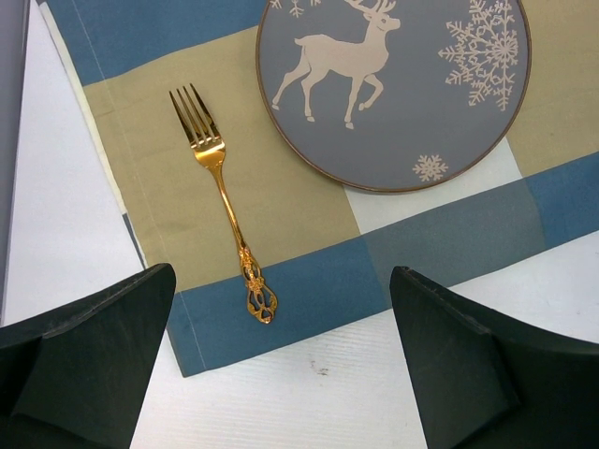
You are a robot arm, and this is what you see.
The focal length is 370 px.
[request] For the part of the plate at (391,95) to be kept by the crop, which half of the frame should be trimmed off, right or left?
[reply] Left.
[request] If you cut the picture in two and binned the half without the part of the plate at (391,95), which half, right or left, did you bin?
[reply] Left.
